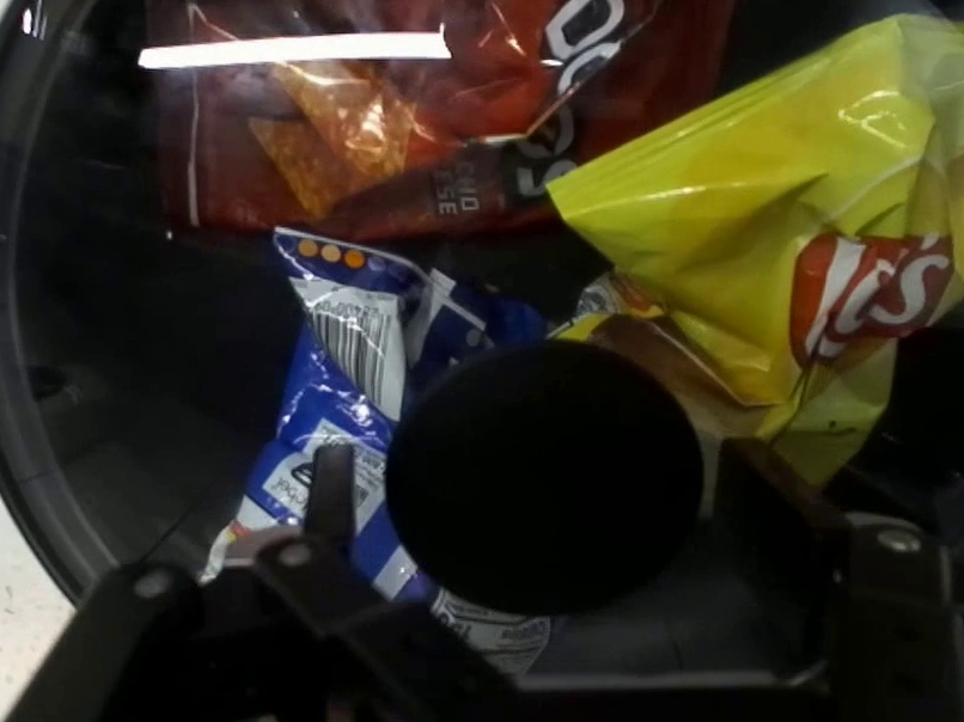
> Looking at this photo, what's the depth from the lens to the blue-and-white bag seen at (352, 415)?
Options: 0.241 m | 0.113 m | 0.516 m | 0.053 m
0.241 m
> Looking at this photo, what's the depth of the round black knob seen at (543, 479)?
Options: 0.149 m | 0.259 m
0.149 m
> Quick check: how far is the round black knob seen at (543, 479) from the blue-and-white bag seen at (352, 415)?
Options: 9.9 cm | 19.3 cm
9.9 cm
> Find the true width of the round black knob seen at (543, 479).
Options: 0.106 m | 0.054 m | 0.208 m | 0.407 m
0.054 m
